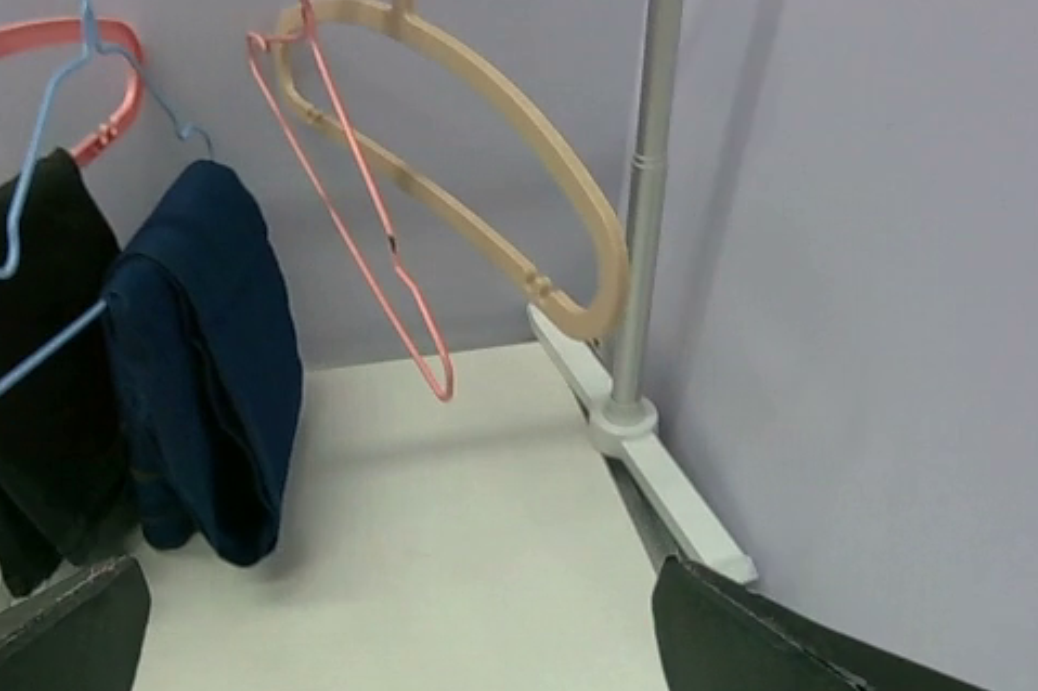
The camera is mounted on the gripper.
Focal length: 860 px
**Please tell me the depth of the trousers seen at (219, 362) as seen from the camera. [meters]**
Roughly 0.54 meters from the viewpoint.

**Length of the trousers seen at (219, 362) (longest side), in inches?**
I make the trousers seen at (219, 362) about 10 inches.

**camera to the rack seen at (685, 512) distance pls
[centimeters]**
Roughly 64 centimeters from the viewpoint.

